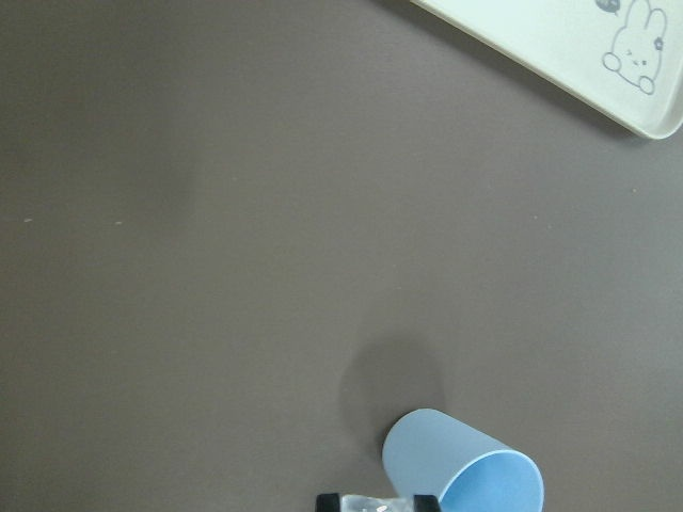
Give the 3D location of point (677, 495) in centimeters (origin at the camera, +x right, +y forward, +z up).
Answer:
(32.2, 47.3, -22.8)

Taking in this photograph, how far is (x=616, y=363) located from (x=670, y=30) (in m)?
0.272

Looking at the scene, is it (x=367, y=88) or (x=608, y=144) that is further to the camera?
(x=608, y=144)

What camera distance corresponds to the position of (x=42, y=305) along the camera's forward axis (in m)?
0.256

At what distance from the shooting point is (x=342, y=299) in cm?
31.8

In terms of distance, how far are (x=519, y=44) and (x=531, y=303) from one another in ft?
0.610

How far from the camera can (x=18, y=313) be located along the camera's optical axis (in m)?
0.253

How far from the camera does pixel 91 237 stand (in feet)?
0.855

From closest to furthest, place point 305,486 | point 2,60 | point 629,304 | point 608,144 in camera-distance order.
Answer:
point 2,60 → point 305,486 → point 608,144 → point 629,304

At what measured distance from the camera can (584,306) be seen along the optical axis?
1.298 ft

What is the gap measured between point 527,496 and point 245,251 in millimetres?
225

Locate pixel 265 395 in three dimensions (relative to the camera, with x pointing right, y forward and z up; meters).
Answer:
(-0.048, 0.307, -0.084)

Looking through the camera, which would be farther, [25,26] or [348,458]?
[348,458]

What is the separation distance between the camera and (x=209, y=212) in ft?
0.921

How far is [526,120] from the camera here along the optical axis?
352 mm

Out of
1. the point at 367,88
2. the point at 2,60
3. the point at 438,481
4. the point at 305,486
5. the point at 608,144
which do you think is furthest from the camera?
the point at 608,144

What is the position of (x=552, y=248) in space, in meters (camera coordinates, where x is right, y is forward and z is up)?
(0.159, 0.376, 0.008)

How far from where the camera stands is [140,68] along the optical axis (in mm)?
259

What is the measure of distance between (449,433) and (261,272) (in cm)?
15.2

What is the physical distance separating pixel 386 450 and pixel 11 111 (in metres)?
0.293

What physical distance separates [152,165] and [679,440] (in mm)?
512

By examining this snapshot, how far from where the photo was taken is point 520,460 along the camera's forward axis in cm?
29.3

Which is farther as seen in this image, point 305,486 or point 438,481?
point 305,486
